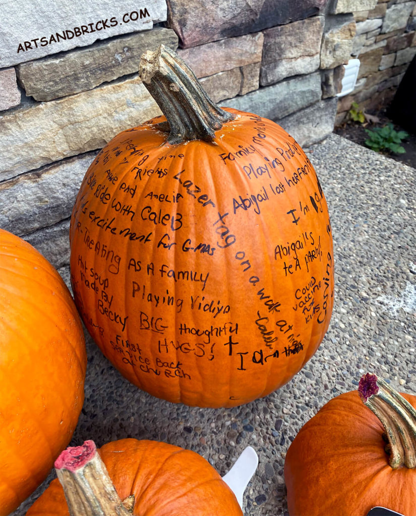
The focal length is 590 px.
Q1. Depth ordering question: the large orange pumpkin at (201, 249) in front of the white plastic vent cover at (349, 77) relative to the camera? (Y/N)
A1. Y

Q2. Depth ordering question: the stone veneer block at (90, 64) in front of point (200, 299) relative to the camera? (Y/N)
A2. N

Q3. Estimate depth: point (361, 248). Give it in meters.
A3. 1.03 meters

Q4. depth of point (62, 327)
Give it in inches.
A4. 26 inches

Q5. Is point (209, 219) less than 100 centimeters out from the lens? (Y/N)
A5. Y

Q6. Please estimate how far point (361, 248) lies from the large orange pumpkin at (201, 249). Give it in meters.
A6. 0.49 meters

